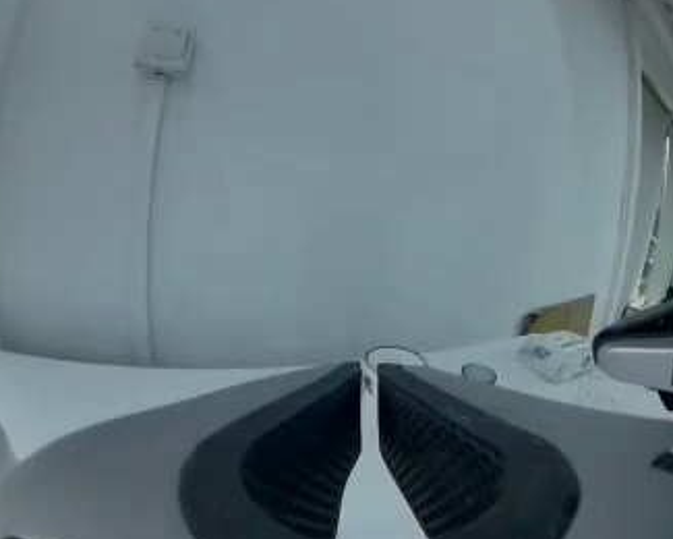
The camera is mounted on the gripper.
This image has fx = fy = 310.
Prompt: What depth would a depth sensor at the camera report for the point at x=191, y=287, in inches?
Response: 21.2in.

Prompt: Could you estimate how far the point at x=212, y=314 is from the camera, in inches?
Response: 22.2in.

Prompt: Between the point at x=363, y=96 and the point at x=512, y=59, what's the distance, in inches?
Response: 20.2in.

Prompt: Please report the distance between the lens and the point at x=475, y=50. Report lengths in inches.
Response: 24.2in.

Prompt: Order the point at x=141, y=40 and the point at x=512, y=59 by distance to the camera: which is closest?
Response: The point at x=141, y=40.

Prompt: What's the z-distance of the point at x=363, y=96 from the camera, in inches?
Response: 21.7in.

